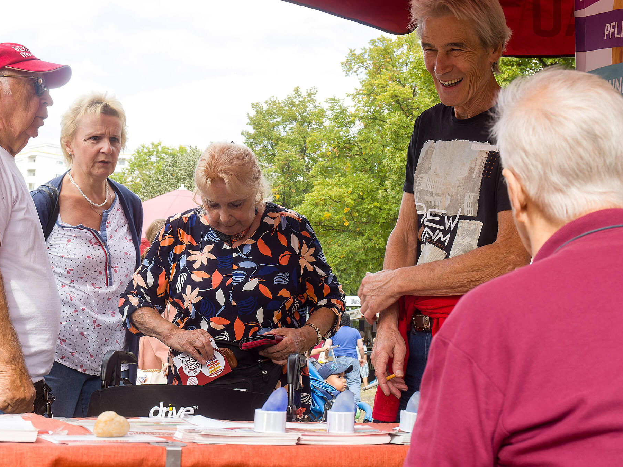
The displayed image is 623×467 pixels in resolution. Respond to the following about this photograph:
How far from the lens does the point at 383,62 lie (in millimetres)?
23518

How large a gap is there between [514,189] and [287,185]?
29.9 m

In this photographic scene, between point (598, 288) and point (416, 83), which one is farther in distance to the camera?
point (416, 83)

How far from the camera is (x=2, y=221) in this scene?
2080 millimetres

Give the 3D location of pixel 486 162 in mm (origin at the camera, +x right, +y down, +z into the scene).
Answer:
(623, -254, 2266)

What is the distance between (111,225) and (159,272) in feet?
2.01

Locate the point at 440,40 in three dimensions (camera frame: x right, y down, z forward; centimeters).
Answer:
(47, -70, 229)

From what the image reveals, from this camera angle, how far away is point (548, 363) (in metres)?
0.96

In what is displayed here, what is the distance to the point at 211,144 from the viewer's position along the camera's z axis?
302 centimetres

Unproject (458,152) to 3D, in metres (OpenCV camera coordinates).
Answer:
(0.55, -0.30, 2.37)

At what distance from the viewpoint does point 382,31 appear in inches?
131

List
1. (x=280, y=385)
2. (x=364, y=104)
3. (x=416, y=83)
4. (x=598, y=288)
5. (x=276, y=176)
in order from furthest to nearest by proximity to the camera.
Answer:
(x=276, y=176) → (x=364, y=104) → (x=416, y=83) → (x=280, y=385) → (x=598, y=288)

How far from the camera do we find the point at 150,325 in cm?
289

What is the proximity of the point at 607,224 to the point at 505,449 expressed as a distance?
0.40m

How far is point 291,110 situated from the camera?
1392 inches

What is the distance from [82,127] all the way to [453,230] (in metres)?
2.26

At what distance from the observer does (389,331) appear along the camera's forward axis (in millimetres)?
2369

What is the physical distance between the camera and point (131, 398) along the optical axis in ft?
7.36

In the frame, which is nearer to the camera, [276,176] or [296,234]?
[296,234]

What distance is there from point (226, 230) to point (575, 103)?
2.06 meters

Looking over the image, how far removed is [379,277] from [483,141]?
0.62 metres

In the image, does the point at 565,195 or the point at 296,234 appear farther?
the point at 296,234

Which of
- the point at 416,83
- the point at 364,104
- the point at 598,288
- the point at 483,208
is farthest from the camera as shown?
the point at 364,104
